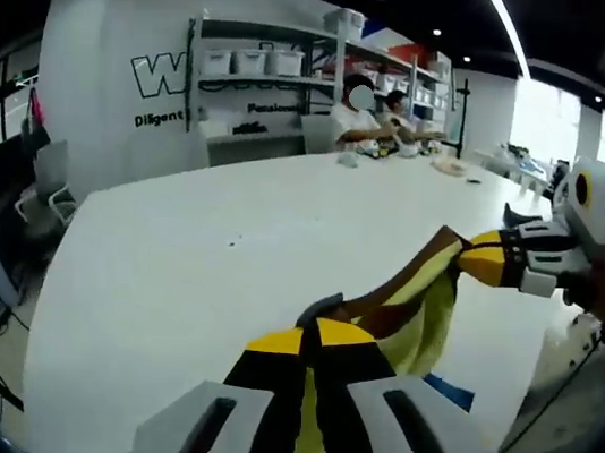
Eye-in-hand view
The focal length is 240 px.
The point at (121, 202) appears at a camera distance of 628 mm.
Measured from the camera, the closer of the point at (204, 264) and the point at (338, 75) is the point at (204, 264).
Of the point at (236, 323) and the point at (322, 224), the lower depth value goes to the point at (236, 323).
